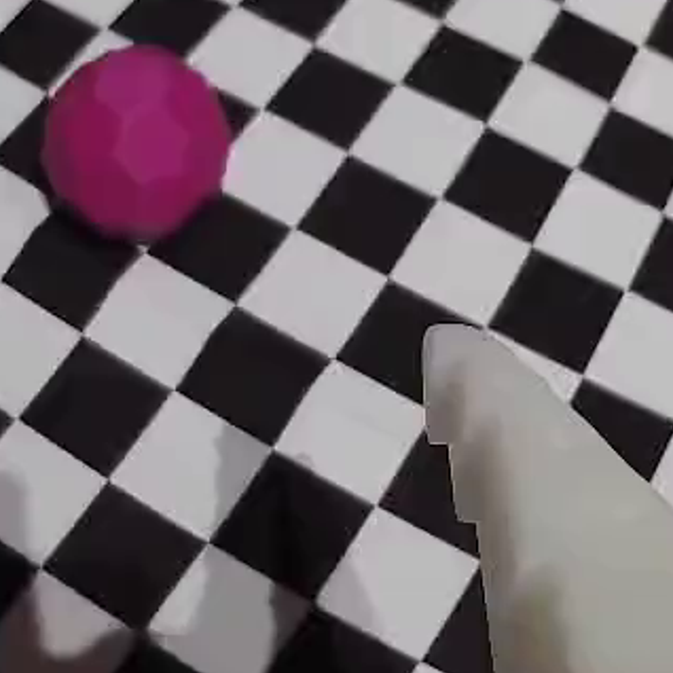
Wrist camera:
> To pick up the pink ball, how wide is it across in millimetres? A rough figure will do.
32
